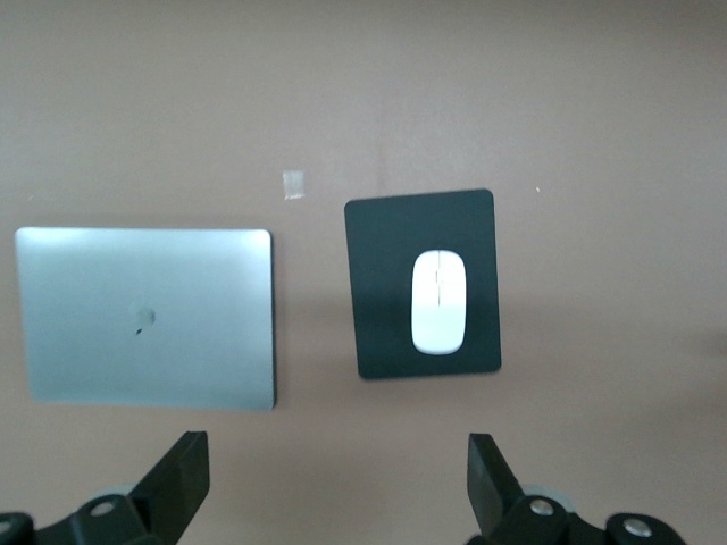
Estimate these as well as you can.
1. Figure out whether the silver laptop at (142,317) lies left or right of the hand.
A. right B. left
B.
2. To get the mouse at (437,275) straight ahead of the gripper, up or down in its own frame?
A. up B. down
A.
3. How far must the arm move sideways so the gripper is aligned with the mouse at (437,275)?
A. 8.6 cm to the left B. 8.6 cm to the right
B.
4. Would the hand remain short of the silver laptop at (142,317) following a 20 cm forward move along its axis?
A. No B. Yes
B.
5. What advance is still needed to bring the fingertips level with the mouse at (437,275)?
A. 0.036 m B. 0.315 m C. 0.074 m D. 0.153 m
B.
